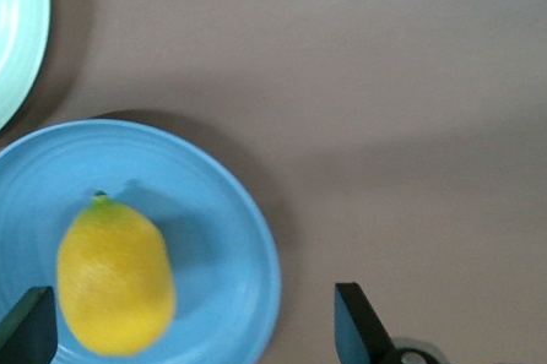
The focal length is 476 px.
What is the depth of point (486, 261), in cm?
28.5
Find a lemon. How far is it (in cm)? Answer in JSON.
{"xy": [114, 279], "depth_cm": 23.5}
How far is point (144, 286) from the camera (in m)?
0.246
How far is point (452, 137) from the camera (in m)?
0.271
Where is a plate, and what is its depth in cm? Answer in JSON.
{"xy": [212, 228], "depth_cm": 27.6}
